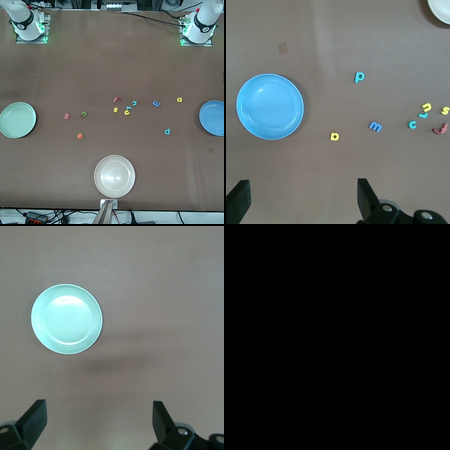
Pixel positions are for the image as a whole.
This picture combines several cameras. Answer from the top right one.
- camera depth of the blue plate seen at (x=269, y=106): 0.551 m.
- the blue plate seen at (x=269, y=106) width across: 0.197 m.
